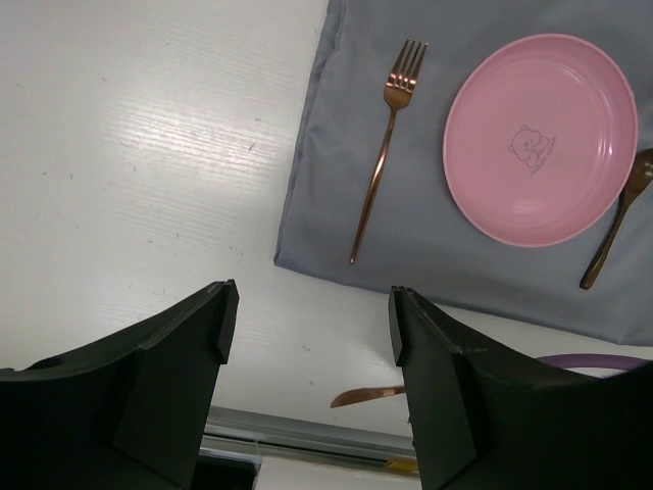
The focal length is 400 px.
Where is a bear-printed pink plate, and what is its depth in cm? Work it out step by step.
Pixel: (541, 147)
Opposite edges: (492, 237), (589, 43)
Size in pixels = sqrt((589 - 492)^2 + (237 - 43)^2) = 217 px
True size: about 20.2 cm
Depth = focal length * true size / size in pixels = 400 * 20.2 / 217 = 37.2 cm
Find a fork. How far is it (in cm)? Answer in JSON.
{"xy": [402, 81], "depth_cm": 37.6}
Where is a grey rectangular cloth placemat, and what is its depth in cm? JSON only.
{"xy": [420, 245], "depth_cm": 41.0}
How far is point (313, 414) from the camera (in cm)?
43.8
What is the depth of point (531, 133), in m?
0.40
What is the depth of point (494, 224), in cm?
40.7
